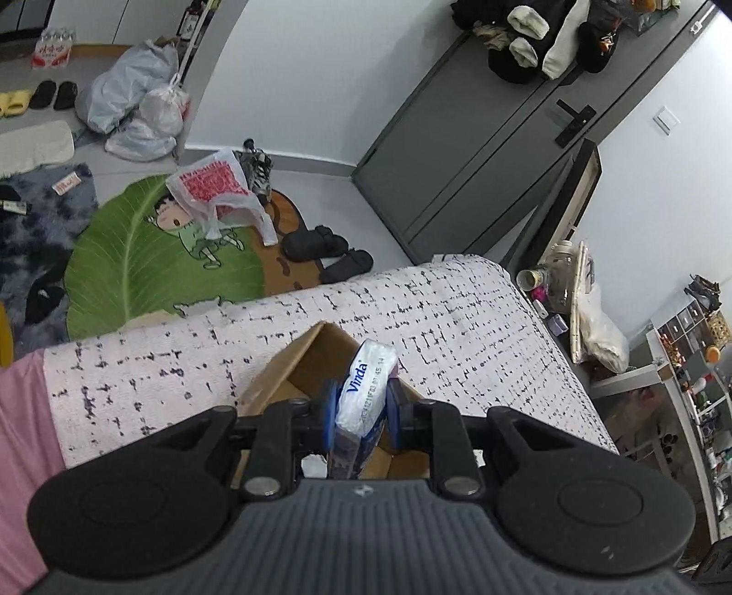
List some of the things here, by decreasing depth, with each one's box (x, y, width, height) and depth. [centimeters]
gray door: [354, 37, 188, 196], 120.1 cm
black slipper: [319, 250, 55, 34], 116.0 cm
gray door: [409, 0, 294, 260], 115.4 cm
gray sneaker: [236, 138, 37, 68], 107.9 cm
black slipper: [281, 226, 67, 36], 105.7 cm
white plastic bag: [166, 150, 112, 96], 89.7 cm
clear plastic jar: [545, 240, 32, 74], 88.4 cm
white plastic bag: [105, 114, 72, 48], 84.3 cm
white plastic bag: [138, 75, 52, 62], 82.4 cm
white plastic bag: [575, 283, 54, 90], 80.5 cm
white plastic bag: [75, 41, 103, 93], 77.4 cm
green leaf-shaped rug: [65, 175, 199, 165], 74.5 cm
brown cardboard box: [239, 322, 190, 157], 26.5 cm

